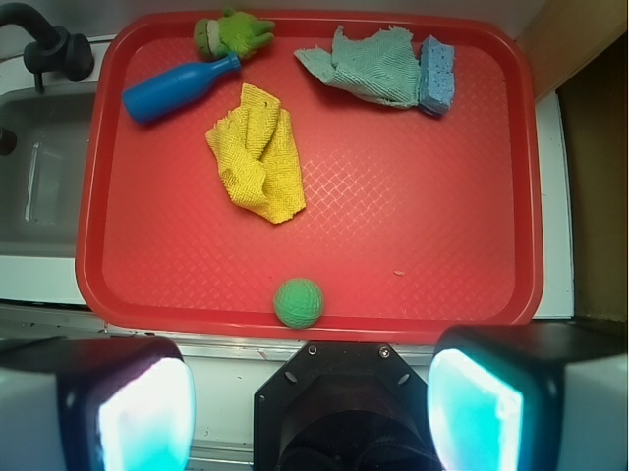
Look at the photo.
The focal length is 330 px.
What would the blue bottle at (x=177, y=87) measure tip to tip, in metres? That's around 0.113 metres.
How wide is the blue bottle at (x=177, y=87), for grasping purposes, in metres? That'd be about 0.035 metres.
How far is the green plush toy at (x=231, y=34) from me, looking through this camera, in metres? Roughly 0.287 metres.
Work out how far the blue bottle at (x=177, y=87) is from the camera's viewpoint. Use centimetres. Around 28.9 centimetres.
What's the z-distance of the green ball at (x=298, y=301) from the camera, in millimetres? It's roughly 257 millimetres from the lens.
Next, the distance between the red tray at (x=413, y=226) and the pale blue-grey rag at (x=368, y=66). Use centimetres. Around 14.9 centimetres, point to point.
